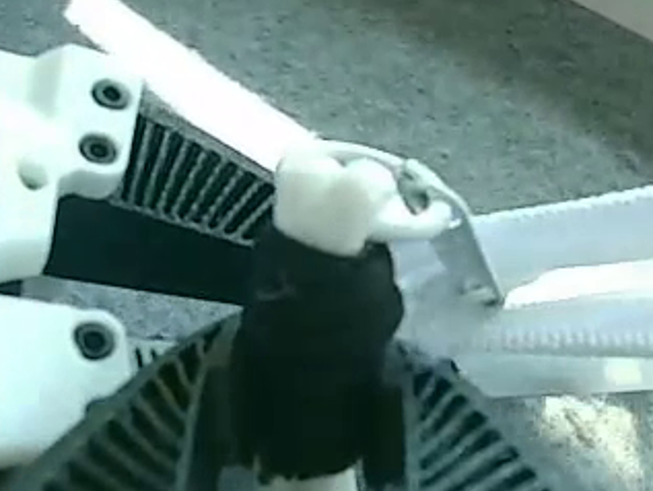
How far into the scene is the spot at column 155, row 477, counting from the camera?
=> Approx. 9.9 centimetres.
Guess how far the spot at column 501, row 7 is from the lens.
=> Approx. 53.7 centimetres.
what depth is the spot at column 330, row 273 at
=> Approx. 11.3 centimetres.
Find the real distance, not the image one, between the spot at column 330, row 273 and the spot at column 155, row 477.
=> Approx. 3.1 centimetres.
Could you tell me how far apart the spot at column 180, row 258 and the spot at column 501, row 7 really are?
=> Approx. 42.3 centimetres.
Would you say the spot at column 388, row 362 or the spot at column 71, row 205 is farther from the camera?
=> The spot at column 71, row 205.
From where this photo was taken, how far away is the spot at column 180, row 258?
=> Approx. 16.0 centimetres.
